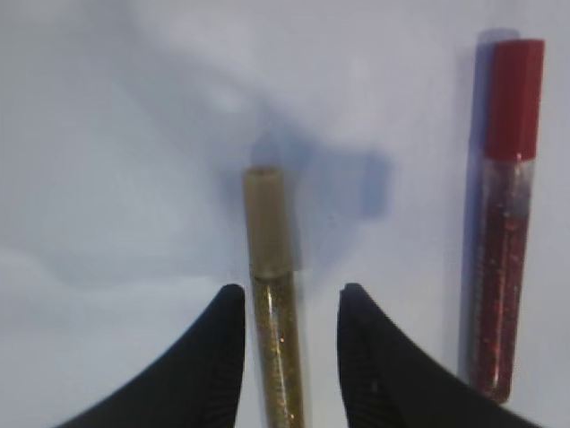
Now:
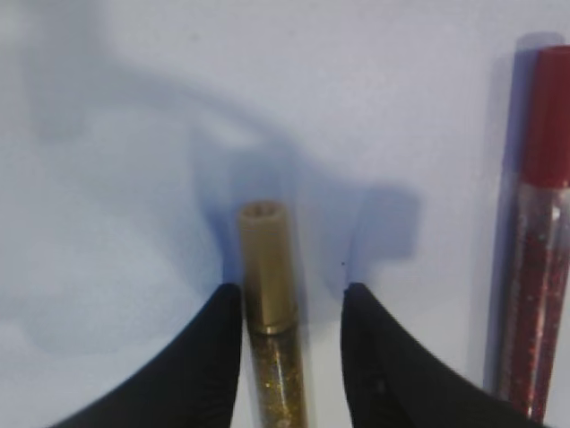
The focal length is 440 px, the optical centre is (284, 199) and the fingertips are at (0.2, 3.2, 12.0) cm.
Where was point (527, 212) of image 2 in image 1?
[488, 183]
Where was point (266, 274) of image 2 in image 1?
[265, 225]
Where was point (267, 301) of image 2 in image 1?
[265, 249]
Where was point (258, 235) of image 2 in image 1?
[259, 191]
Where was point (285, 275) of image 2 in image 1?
[281, 228]
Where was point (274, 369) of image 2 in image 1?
[271, 310]
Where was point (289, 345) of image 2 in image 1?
[284, 289]
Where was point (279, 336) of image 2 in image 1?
[276, 281]
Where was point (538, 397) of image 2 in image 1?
[504, 356]
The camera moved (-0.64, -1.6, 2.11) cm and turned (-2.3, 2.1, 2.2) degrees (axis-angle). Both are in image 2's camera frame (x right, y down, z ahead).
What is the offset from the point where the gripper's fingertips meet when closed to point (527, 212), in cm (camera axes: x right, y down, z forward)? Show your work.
In image 1: (488, 183)
Lens distortion: small
Corrected for the turn = (488, 183) rotated by (2.3, -2.1, -2.2) degrees = (468, 158)
Disparity in x = 468 - 527 = -59 px
Pixels from centre = 468 - 284 = 184 px
Depth = (focal length * move right - pixels from centre * move ahead) / disparity = (440 * (-0.64) - 184 * 2.11) / (-59) = (-281.6 - 388.24) / (-59) = -669.84 / (-59) = 11.4 cm
Right of the camera = (x - centre x) * depth / focal length = (527 - 284) * 11.4 / 440 = 6.3 cm
Down from the camera = (y - centre y) * depth / focal length = (212 - 199) * 11.4 / 440 = 0.3 cm
From the fingertips = (right, down, depth) - fingertips = (6.3, 0.3, 11.4) - (0.2, 3.2, 12.0) = (6.1, -2.9, -0.6) cm
Between the fingers? no
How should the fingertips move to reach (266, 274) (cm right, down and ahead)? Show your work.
In image 1: (265, 225)
Lens distortion: small
Corrected for the turn = (265, 225) rotated by (2.3, -2.1, -2.2) degrees = (250, 208)
Disparity in y = 208 - 274 = -66 px
Pixels from centre = 208 - 199 = 9 px
Depth = (focal length * move down - pixels from centre * move ahead) / disparity = (440 * (-1.6) - 9 * 2.11) / (-66) = (-704 - 18.99) / (-66) = -722.99 / (-66) = 11.0 cm
Right of the camera = (x - centre x) * depth / focal length = (266 - 284) * 11.0 / 440 = -0.5 cm
Down from the camera = (y - centre y) * depth / focal length = (274 - 199) * 11.0 / 440 = 1.9 cm
From the fingertips = (right, down, depth) - fingertips = (-0.5, 1.9, 11.0) - (0.2, 3.2, 12.0) = (-0.7, -1.3, -1.0) cm
Between the fingers? maybe
